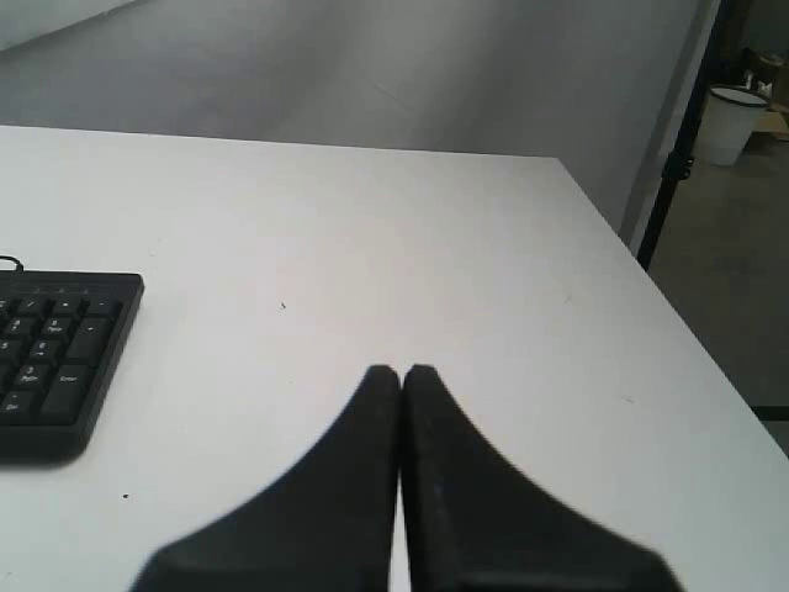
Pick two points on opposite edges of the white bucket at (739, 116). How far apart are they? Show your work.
True span ≈ 32.2 cm
Edges: (720, 165), (740, 88)
Apparent span = √((740 - 720)² + (165 - 88)²) = 80 px
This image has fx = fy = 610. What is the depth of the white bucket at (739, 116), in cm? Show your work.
Depth = focal length · true span / apparent span = 610 · 32.2 / 80 = 245.5 cm
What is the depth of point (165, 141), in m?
0.610
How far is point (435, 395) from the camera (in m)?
0.101
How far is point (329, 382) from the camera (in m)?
0.353
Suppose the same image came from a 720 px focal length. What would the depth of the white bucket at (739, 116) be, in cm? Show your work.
Depth = focal length · true span / apparent span = 720 · 32.2 / 80 = 289.8 cm
